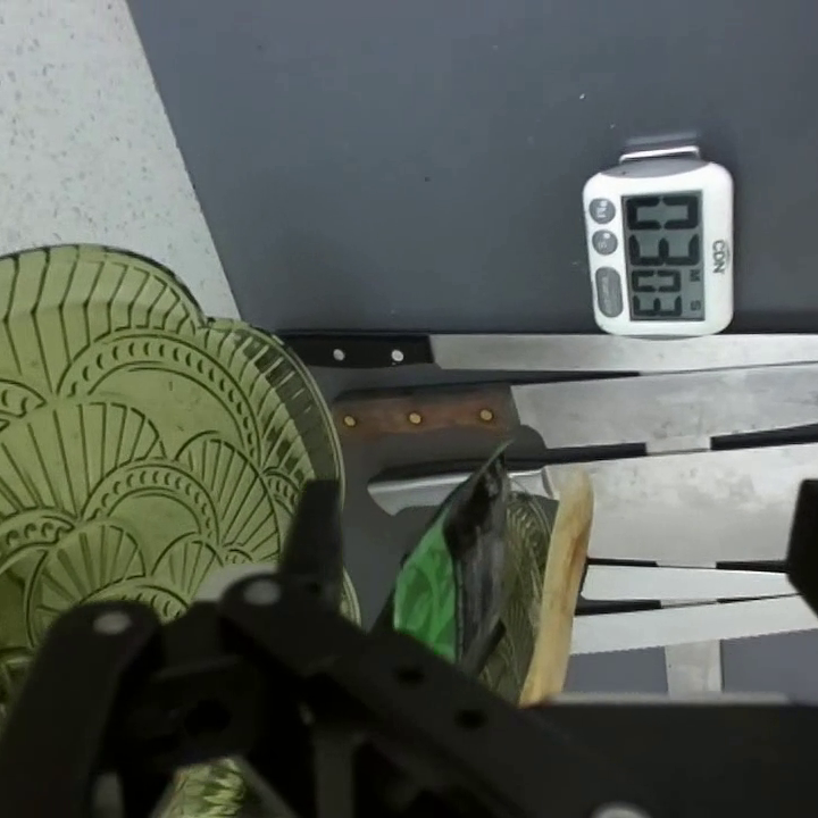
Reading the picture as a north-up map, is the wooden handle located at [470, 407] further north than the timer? no
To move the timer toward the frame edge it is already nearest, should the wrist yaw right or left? left
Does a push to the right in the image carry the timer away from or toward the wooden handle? away from
